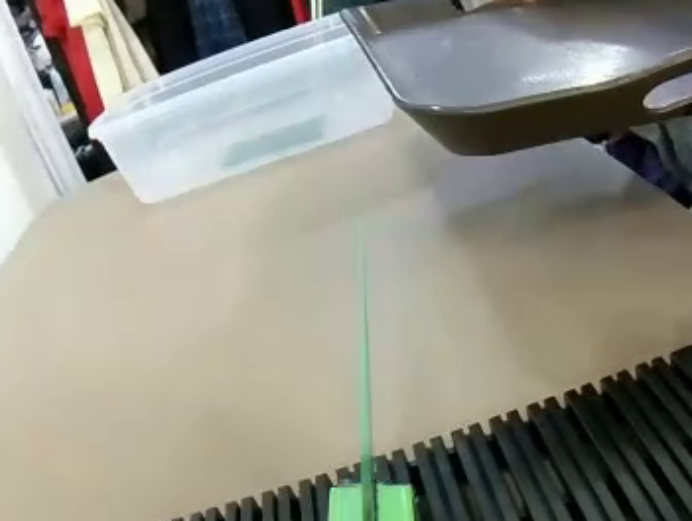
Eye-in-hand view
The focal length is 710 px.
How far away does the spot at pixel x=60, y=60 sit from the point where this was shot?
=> 190.1 cm
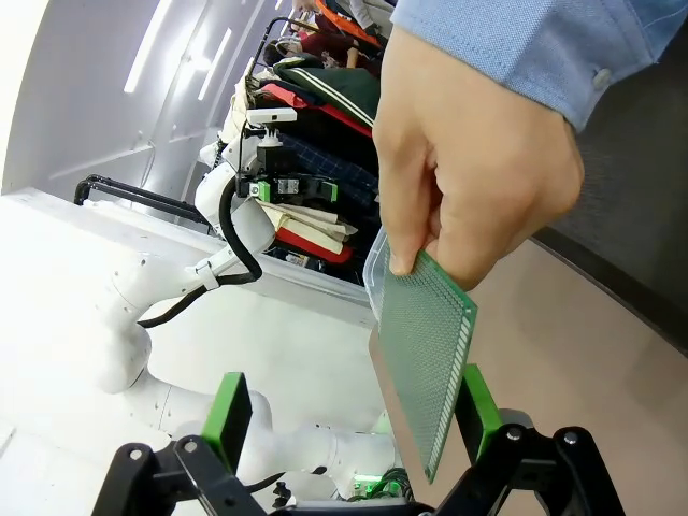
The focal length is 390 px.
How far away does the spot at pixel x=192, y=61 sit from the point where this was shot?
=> 356.6 cm
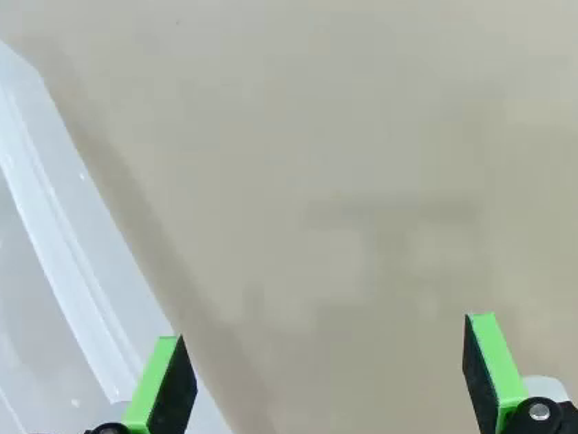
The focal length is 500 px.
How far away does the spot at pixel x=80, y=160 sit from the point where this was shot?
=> 27.8 cm
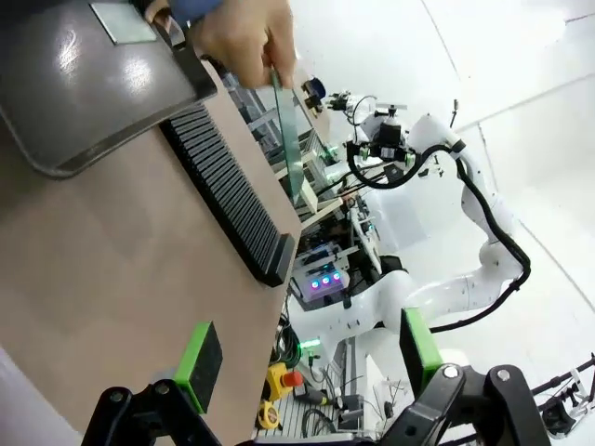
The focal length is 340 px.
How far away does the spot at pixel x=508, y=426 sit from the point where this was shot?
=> 7.4 cm
